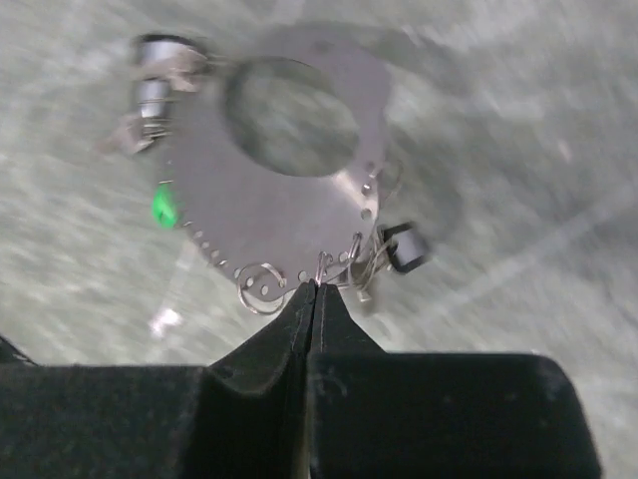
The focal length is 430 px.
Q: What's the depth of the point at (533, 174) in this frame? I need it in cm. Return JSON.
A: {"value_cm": 20.9}
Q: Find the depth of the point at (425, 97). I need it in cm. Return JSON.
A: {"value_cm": 22.0}
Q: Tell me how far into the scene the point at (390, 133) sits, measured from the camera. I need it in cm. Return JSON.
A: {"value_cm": 22.9}
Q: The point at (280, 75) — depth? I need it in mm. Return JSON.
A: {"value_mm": 245}
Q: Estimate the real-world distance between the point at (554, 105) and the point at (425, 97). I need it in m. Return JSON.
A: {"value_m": 0.061}
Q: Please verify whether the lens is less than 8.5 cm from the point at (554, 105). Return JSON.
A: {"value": false}
